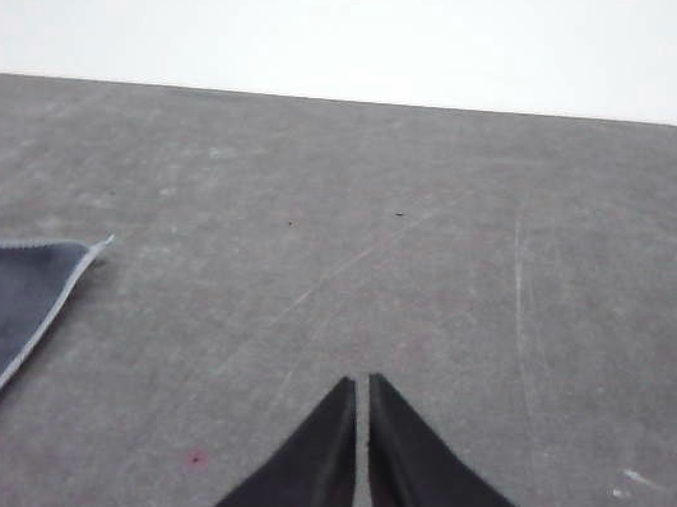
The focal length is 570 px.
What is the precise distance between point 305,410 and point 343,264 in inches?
5.23

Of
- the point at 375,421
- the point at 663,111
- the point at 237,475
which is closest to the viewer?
the point at 375,421

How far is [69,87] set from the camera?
68.6 cm

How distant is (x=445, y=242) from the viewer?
423 mm

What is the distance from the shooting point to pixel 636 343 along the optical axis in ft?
1.093

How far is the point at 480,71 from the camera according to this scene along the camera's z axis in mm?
684

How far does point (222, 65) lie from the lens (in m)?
0.702

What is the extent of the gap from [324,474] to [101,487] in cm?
19.2

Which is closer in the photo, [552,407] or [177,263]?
[552,407]

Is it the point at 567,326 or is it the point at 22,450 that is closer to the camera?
the point at 22,450

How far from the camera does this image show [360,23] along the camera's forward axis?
0.665 m

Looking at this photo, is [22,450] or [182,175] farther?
[182,175]

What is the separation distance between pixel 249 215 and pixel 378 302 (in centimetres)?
14.0

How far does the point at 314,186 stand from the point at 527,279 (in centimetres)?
19.9

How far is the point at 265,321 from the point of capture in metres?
0.335

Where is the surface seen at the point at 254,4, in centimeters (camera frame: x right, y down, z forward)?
(-9.5, -28.3, 66.4)

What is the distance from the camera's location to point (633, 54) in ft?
2.166

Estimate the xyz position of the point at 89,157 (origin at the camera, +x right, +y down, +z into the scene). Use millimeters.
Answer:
(-218, -85, 519)

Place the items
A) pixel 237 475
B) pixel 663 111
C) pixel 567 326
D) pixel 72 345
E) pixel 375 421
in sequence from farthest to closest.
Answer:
pixel 663 111
pixel 567 326
pixel 72 345
pixel 237 475
pixel 375 421

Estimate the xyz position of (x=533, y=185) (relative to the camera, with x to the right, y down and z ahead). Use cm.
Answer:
(17.7, -6.2, 51.7)

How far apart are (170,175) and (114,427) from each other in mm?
276

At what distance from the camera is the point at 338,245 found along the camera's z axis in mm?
412

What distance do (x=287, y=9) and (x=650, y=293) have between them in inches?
19.49
